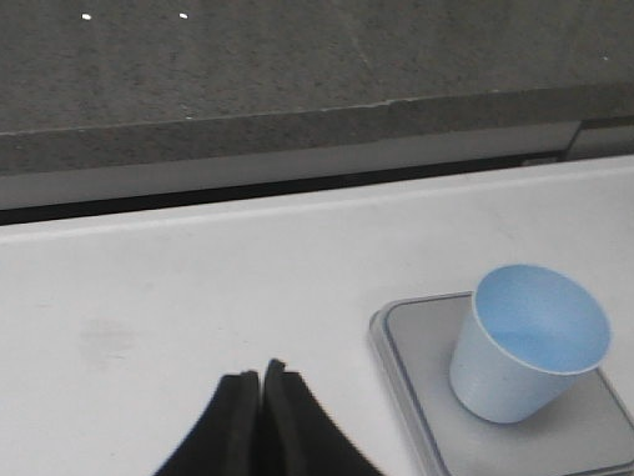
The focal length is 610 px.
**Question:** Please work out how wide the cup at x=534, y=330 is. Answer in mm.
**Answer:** Roughly 97 mm

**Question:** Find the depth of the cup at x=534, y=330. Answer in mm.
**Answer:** Roughly 378 mm

